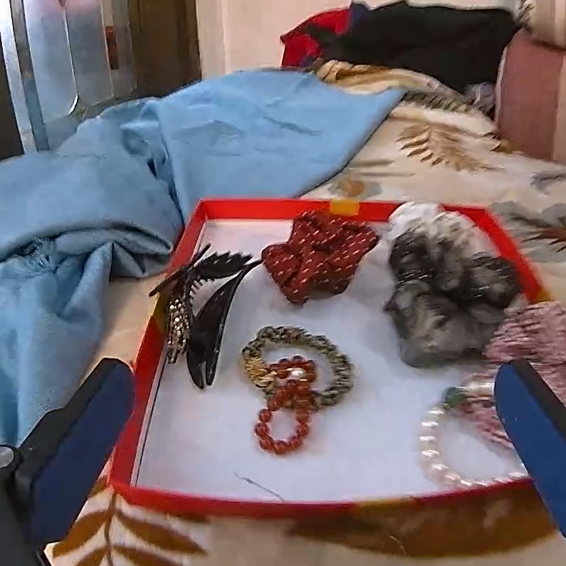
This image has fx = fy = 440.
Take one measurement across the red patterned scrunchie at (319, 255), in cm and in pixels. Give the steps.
Real span ≈ 6.4 cm
Edge pixels: (292, 223), (348, 284)
Apparent span = √((348 − 292)² + (284 − 223)²) = 83 px
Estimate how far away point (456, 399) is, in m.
0.22
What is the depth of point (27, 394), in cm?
21.0
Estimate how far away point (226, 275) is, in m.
0.30
